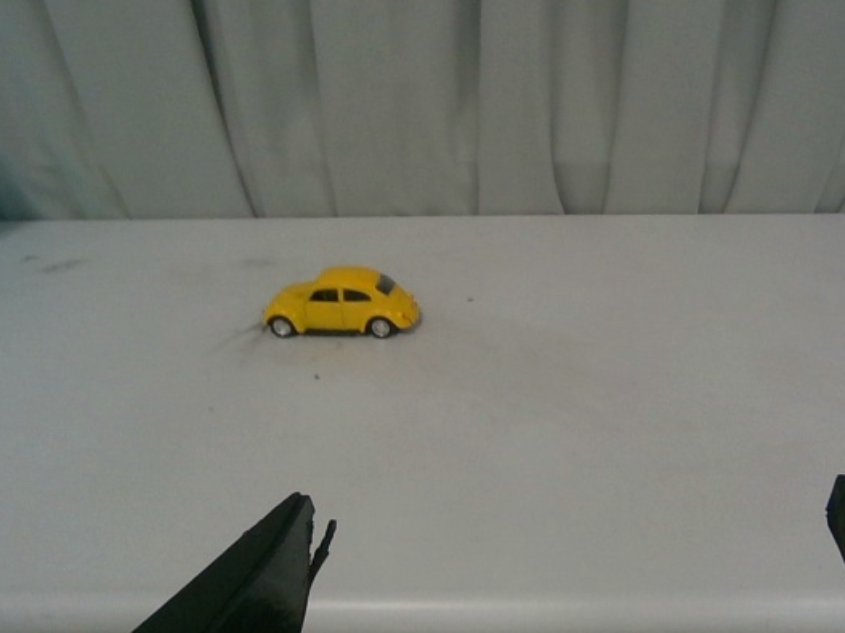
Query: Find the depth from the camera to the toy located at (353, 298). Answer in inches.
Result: 19.0 inches
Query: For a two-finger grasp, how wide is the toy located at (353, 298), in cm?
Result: 4.8 centimetres
